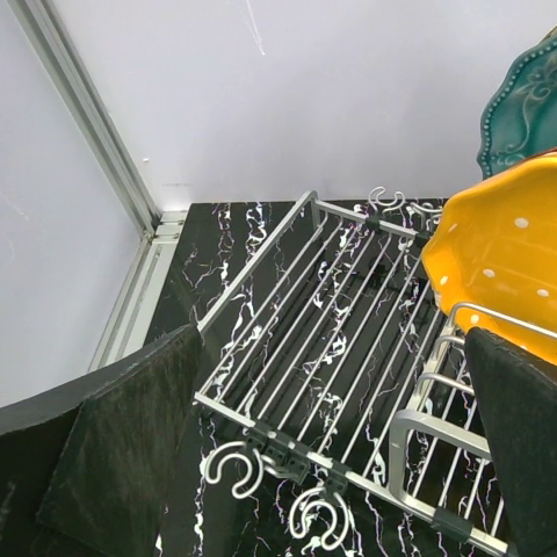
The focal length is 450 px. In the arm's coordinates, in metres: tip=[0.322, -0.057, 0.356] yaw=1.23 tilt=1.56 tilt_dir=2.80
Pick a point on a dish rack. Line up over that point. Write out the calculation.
Dish rack: pixel (347, 348)
Going straight down, the gripper lands at: (358, 545)
Error right in the image: about -0.010 m
Error up in the image: about 0.208 m
Image right, in the arm's axes = (cos(yaw), sin(yaw)) = (cos(1.23), sin(1.23)) = (0.334, 0.942)
Image up, in the arm's axes = (-sin(yaw), cos(yaw)) = (-0.942, 0.334)
Move = error right * image right + error up * image up = -0.010 * (0.334, 0.942) + 0.208 * (-0.942, 0.334) = (-0.199, 0.060) m
Goal = tip + move = (0.322, -0.057) + (-0.199, 0.060) = (0.123, 0.003) m
Distance to move = sqrt((-0.199)^2 + 0.060^2) = 0.208 m
Lined up to begin with (within 0.02 m)? 0.208 >= 0.02, so no
